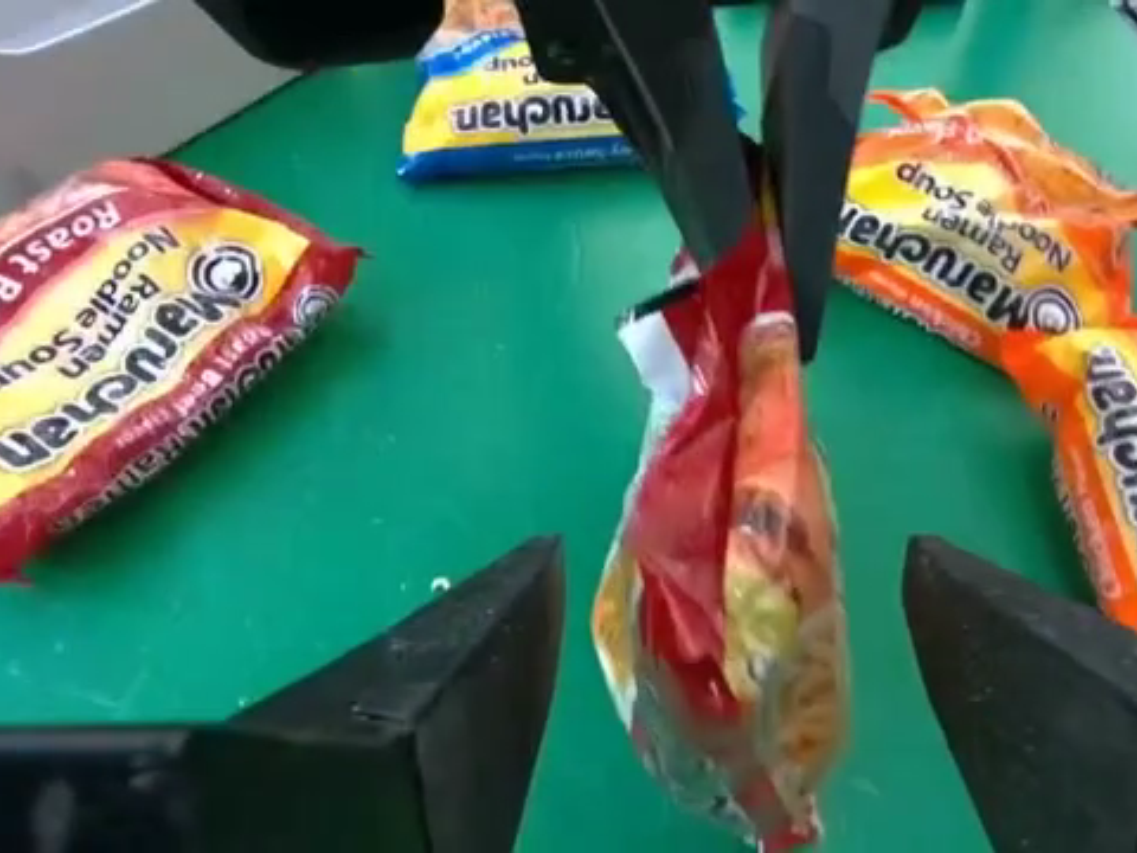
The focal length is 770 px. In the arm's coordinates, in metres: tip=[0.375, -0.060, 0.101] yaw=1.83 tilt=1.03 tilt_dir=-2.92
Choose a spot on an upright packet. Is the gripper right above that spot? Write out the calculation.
Upright packet: pixel (733, 560)
Going straight down, the gripper lands at: (738, 567)
Offset right in the image ~ -0.003 m
Offset up in the image ~ -0.007 m
Image right, in the arm's axes = (cos(yaw), sin(yaw)) = (cos(1.83), sin(1.83)) = (-0.256, 0.967)
Image up, in the arm's axes = (-sin(yaw), cos(yaw)) = (-0.967, -0.256)
Move = offset right * image right + offset up * image up = -0.003 * (-0.256, 0.967) + (-0.007) * (-0.967, -0.256) = (0.008, -0.001) m
Target = tip + move = (0.375, -0.060) + (0.008, -0.001) = (0.383, -0.061) m
Length of the move = sqrt(0.008**2 + (-0.001)**2) = 0.008 m
Lined up (within 0.02 m)? 0.008 < 0.02, so yes
